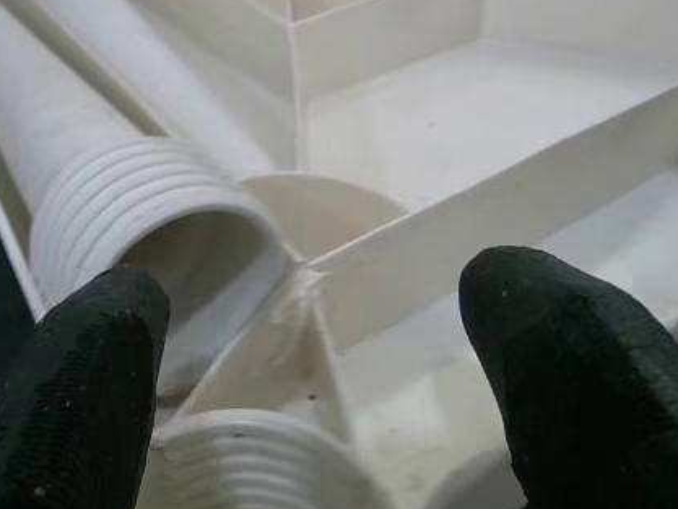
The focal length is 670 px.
Operator: dist the spot at pixel (82,259) to the spot at pixel (569,319) in cm? Return JSON.
Robot: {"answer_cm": 8.9}
Operator: Estimate how far from the lens the spot at pixel (28,402) is. Give it in cm. Return JSON.
Robot: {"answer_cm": 6.4}
Operator: Checking: how far is the spot at pixel (82,259) from my camera right now in cm? Return JSON.
Robot: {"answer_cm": 12.5}
Operator: How far back from the spot at pixel (569,319) is the spot at pixel (407,339) along the optical axis in cm? Return JSON.
Robot: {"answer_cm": 9.9}
Operator: Kindly provide the distance between the spot at pixel (189,171) and the spot at pixel (665,191). Give it in cm. Return JSON.
Robot: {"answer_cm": 16.8}
